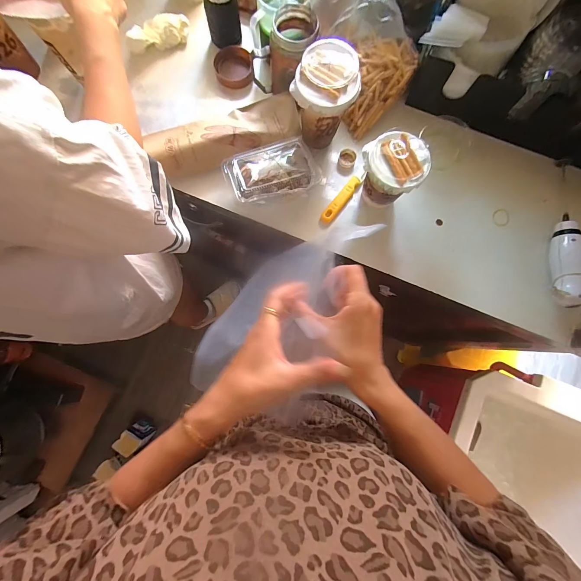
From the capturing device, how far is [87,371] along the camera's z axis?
1.121 m

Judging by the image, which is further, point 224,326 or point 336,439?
point 224,326

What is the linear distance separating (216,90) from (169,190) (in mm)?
316

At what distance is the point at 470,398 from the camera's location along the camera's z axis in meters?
0.613

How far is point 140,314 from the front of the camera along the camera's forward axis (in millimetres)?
532

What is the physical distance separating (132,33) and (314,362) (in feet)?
2.116

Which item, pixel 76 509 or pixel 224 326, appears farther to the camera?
pixel 224 326

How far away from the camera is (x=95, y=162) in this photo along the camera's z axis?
0.742 feet

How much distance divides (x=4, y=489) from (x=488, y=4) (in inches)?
69.52

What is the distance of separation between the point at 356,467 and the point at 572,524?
0.829m

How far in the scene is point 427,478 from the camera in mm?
295

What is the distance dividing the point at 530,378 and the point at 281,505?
0.673 meters

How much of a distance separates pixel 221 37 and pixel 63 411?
49.69 inches

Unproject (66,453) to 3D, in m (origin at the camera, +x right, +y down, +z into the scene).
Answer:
(-0.797, 0.577, 1.063)

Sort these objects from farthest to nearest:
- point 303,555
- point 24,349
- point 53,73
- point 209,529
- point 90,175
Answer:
1. point 24,349
2. point 53,73
3. point 90,175
4. point 209,529
5. point 303,555

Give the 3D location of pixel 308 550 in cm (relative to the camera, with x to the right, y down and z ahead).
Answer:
(1.1, 15.5, 17.8)

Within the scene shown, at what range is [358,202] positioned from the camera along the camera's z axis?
0.533 metres

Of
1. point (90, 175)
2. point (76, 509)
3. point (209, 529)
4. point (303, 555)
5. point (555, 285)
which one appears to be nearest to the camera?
point (303, 555)

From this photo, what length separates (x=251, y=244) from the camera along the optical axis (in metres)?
0.671

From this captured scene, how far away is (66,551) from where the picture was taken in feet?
0.717

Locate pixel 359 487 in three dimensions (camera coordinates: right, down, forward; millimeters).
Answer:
(52, 147, 222)

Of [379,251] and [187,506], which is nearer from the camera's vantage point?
[187,506]

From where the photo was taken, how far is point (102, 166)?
235mm
